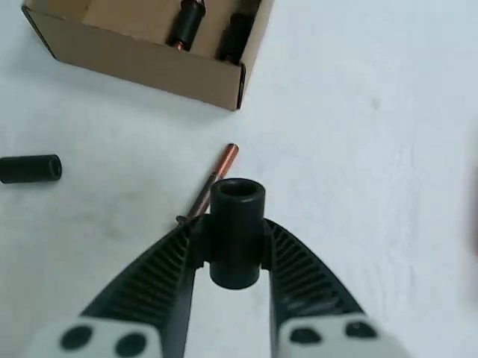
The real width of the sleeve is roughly 2.0 centimetres.
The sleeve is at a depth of 12.2 centimetres.
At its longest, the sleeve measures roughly 4.3 centimetres.
